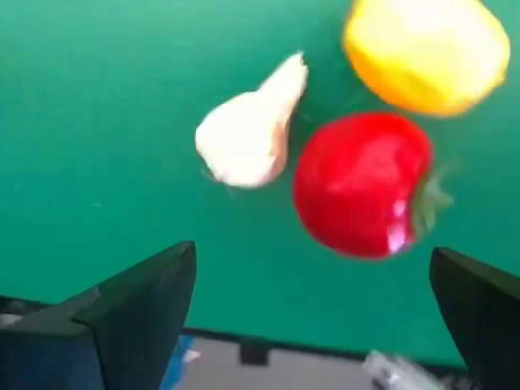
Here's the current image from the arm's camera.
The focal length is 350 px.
To set a block down between the whitish bulb and the yellow fruit at pixel (426, 47) in the image, which side of the whitish bulb should it go on, right or left?
Right.
Pushing the whitish bulb away from the red fruit at pixel (365, 160): left or right, camera view?
Left.
Looking from the bottom of the picture upward, is the whitish bulb seen earlier than the yellow fruit at pixel (426, 47)?
Yes.
Using screen coordinates where y increases downward, is the dy needed to move a cursor from the whitish bulb to the yellow fruit at pixel (426, 47) positive or negative?
Negative.
